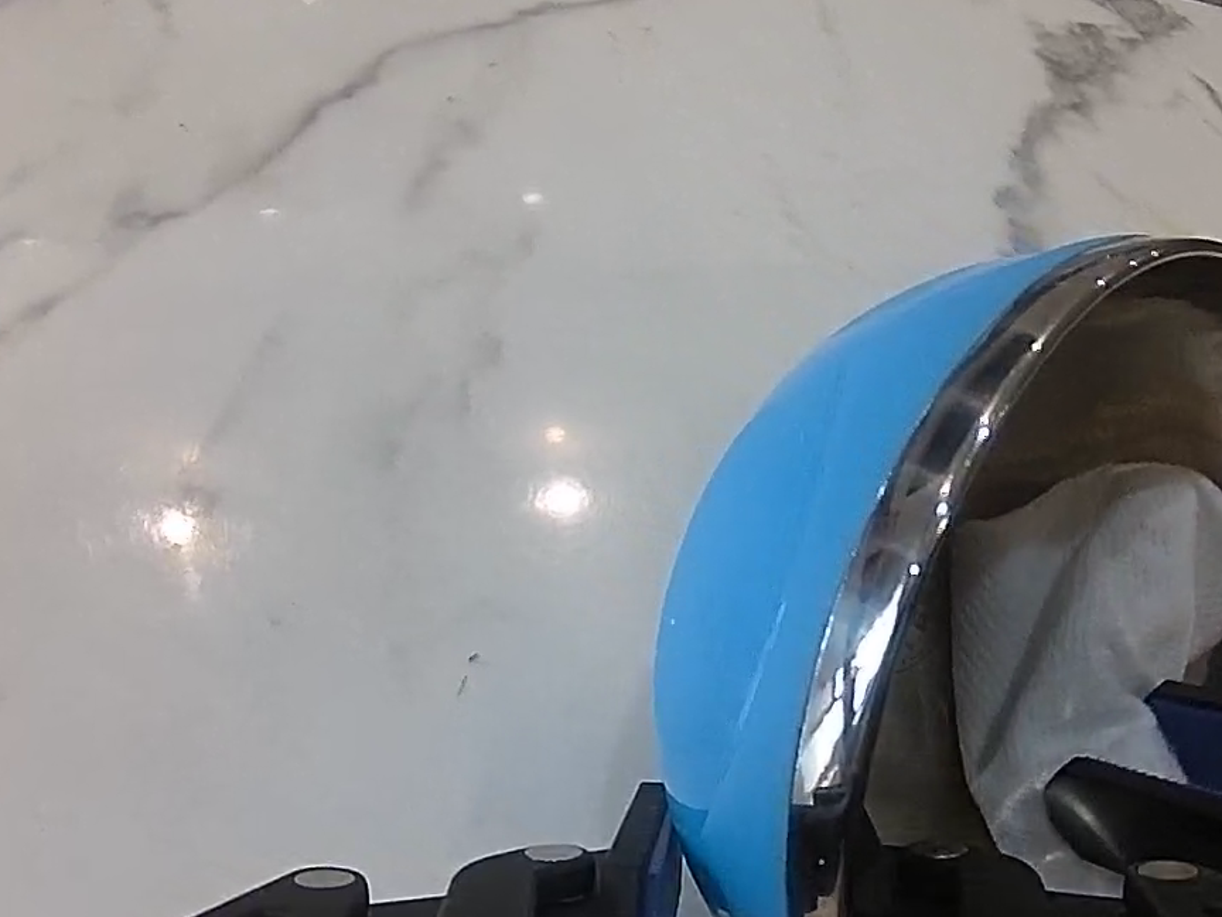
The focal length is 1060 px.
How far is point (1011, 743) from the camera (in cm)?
17.3
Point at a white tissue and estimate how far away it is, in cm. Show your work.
Pixel: (1088, 595)
Endpoints: (986, 823), (1158, 464)
Size in pixels = √((1158 − 986)² + (823 − 464)²) = 398 px
True size ≈ 6.7 cm
Distance = focal length × true size ÷ size in pixels = 1060 × 6.7 ÷ 398 = 17.8 cm
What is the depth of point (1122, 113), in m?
0.36
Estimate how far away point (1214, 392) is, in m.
0.16
